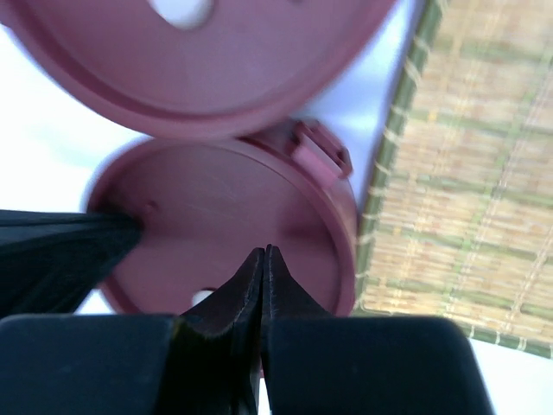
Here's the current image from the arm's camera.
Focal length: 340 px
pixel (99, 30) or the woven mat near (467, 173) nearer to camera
Pixel (99, 30).
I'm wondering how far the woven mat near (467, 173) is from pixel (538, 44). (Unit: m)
0.066 m.
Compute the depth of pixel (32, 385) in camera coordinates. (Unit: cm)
3.0 cm.
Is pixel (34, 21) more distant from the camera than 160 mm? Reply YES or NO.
NO.
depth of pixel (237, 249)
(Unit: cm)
17.3 cm.
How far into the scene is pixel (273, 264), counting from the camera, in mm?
118 mm.
